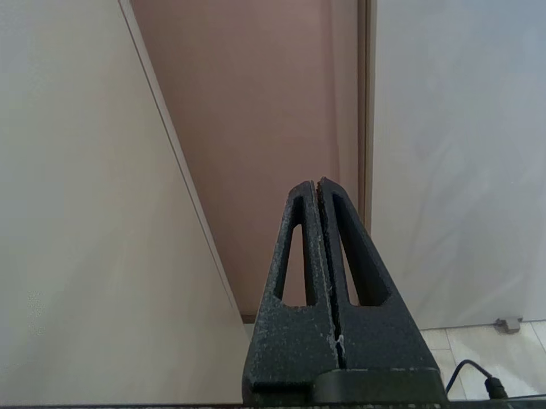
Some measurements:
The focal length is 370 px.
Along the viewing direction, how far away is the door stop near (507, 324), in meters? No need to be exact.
about 0.80 m
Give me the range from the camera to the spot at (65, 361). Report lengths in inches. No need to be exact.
about 12 in
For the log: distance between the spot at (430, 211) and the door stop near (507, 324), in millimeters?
about 356 mm
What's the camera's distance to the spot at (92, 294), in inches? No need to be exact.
about 13 in
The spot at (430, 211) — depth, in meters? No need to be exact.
about 0.69 m
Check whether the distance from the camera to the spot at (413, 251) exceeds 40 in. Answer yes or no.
no
